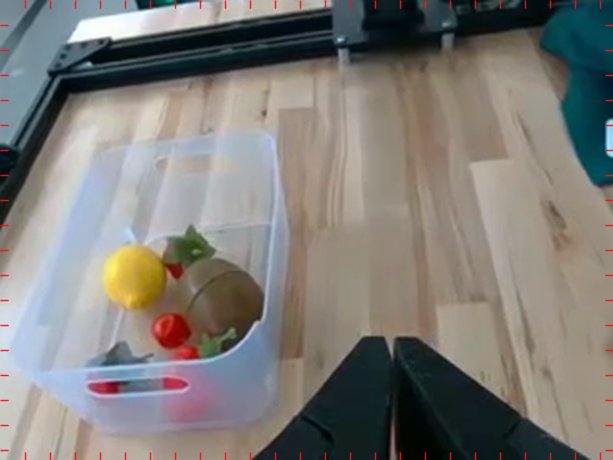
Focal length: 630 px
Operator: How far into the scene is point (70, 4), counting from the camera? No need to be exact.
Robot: Roughly 324 centimetres.
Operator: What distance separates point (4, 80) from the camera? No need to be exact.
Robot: That's 278 centimetres.
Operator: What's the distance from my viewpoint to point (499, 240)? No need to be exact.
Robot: It's 45 centimetres away.
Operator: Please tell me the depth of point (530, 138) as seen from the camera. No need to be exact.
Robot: The camera is 52 centimetres from point (530, 138).
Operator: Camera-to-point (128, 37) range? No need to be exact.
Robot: Roughly 77 centimetres.
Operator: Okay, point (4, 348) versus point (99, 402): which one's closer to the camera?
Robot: Point (99, 402) is in front.
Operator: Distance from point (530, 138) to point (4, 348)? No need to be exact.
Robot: Looks like 45 centimetres.
